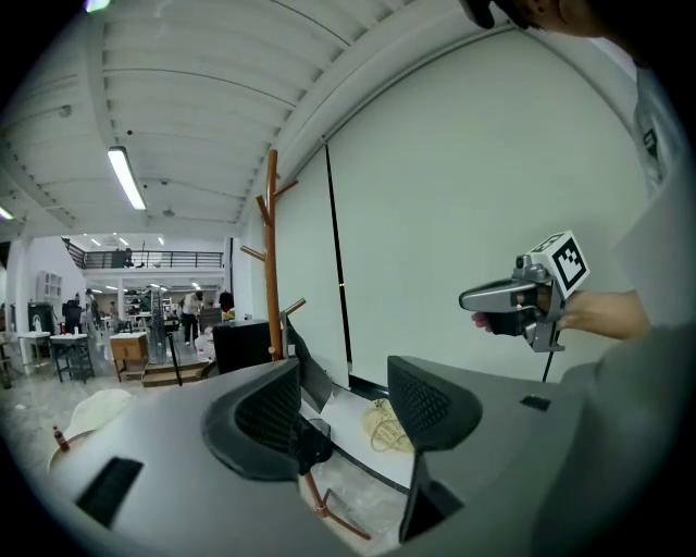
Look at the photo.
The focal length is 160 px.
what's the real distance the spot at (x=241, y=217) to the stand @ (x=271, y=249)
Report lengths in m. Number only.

3.07

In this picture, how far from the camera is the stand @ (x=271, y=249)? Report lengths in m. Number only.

0.45

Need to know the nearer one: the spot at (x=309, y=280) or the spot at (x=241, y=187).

spot at (x=309, y=280)

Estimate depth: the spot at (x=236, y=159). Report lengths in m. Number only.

1.53

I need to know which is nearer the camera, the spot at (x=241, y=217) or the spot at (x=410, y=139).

spot at (x=410, y=139)

